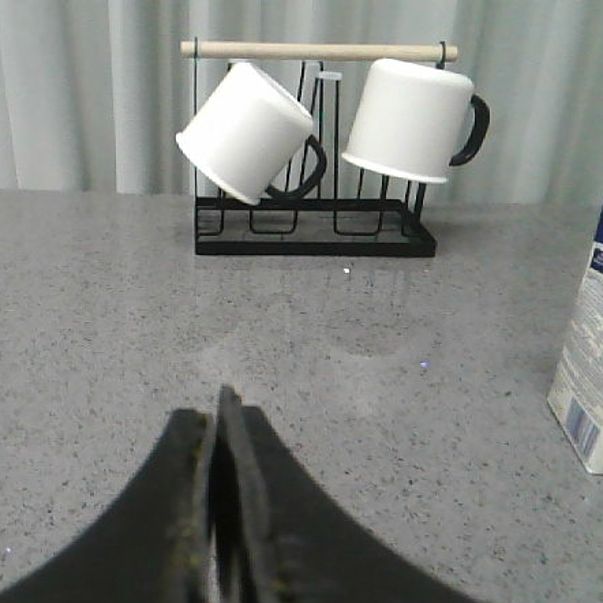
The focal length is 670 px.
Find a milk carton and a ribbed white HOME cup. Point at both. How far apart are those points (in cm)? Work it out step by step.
Milk carton: at (599, 394), depth ≈ 36.0 cm
Ribbed white HOME cup: at (250, 126), depth ≈ 54.3 cm
Offset in the image plane ≈ 26.0 cm
Depth offset = 54.3 − 36.0 = 18.3 cm
Total distance = √(offset in the image plane² + depth offset²) = √(26.0² + 18.3²) = 31.8 cm
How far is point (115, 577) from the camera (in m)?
0.065
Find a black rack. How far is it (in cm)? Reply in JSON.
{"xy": [366, 224], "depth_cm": 69.7}
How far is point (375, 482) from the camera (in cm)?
35.6
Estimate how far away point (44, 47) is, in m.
0.727
